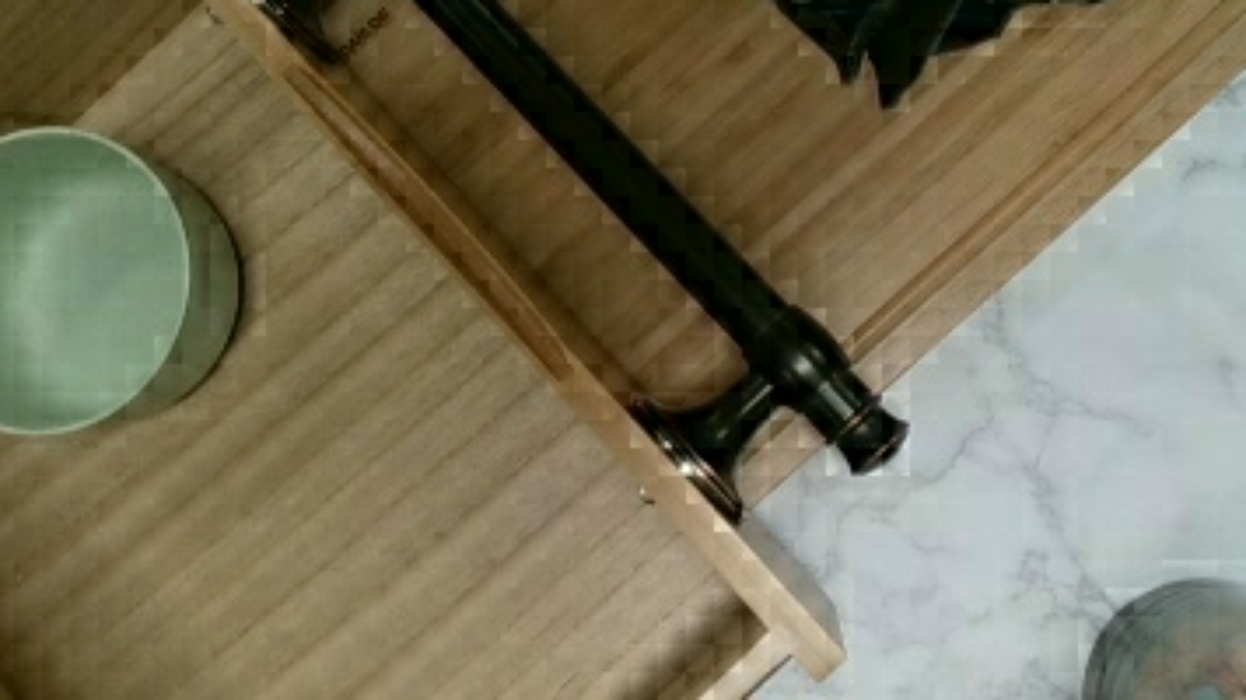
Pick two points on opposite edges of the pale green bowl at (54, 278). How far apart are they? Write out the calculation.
Actual size ≈ 11.4 cm
Edge pixels: (71, 127), (71, 432)
Size in the image = 432 - 127 = 305 px
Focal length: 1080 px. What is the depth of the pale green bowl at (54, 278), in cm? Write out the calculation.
Depth = focal length · actual size / size in the image = 1080 · 11.4 / 305 = 40.4 cm
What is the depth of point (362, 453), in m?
0.429
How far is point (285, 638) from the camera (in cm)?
42.5
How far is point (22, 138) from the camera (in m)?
0.404
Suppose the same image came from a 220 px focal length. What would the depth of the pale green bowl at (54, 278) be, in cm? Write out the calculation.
Depth = focal length · actual size / size in the image = 220 · 11.4 / 305 = 8.2 cm
